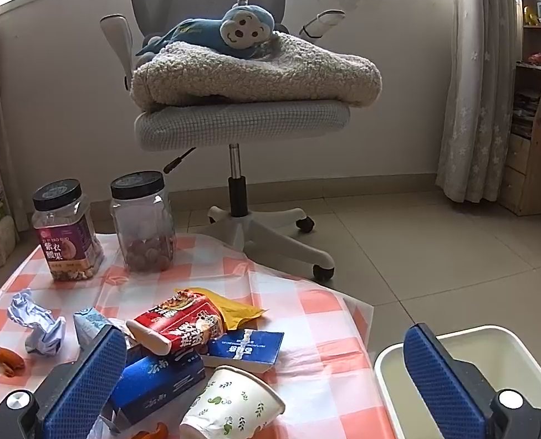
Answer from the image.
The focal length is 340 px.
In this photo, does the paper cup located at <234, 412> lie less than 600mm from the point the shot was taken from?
Yes.

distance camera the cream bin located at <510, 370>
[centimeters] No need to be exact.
About 36cm.

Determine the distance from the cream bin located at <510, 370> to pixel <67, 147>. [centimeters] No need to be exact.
About 160cm.

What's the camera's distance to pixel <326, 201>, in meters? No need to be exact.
About 1.50m.

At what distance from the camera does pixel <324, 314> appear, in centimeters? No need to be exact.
About 46cm.

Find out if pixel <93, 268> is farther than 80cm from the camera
No.

